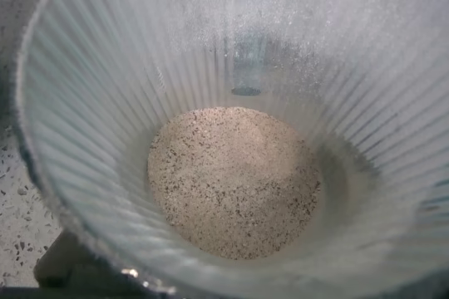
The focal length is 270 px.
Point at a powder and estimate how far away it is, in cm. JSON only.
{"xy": [233, 173], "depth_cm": 13.6}
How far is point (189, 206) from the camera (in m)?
0.13
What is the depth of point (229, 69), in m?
0.14
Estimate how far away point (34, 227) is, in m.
0.13
